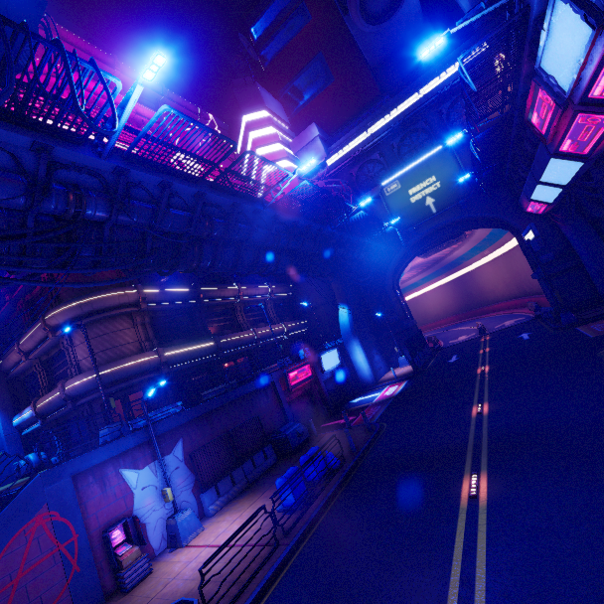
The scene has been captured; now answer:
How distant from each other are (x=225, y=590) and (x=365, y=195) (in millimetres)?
34166

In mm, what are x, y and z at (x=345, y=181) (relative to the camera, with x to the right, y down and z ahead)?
(4833, -13510, 35922)

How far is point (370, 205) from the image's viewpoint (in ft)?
115

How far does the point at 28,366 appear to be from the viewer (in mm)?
24072

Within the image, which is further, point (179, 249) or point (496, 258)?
point (496, 258)

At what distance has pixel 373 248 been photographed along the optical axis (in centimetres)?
3208

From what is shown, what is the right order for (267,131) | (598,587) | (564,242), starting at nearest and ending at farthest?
(598,587)
(564,242)
(267,131)

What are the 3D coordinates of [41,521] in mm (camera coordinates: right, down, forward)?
(-8167, 6860, 9771)

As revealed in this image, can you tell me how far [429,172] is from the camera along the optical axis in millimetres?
31376

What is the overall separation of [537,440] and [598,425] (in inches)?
65.1

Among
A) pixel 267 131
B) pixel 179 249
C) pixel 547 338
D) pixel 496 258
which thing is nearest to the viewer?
pixel 179 249

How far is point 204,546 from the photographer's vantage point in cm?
1125

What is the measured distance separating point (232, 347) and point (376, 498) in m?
18.9

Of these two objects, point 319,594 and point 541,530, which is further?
point 319,594

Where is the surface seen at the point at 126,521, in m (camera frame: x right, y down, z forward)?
(-6.34, 7.92, 11.29)

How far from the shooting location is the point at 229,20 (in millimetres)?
58369

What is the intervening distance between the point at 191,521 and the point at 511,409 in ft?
44.9

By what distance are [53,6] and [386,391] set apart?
50.0 metres

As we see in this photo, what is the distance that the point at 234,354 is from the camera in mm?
28081

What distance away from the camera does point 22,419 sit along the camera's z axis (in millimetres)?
23065

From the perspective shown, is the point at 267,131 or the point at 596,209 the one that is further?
the point at 267,131

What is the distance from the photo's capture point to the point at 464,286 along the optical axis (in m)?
56.4

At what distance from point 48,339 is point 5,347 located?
940 cm
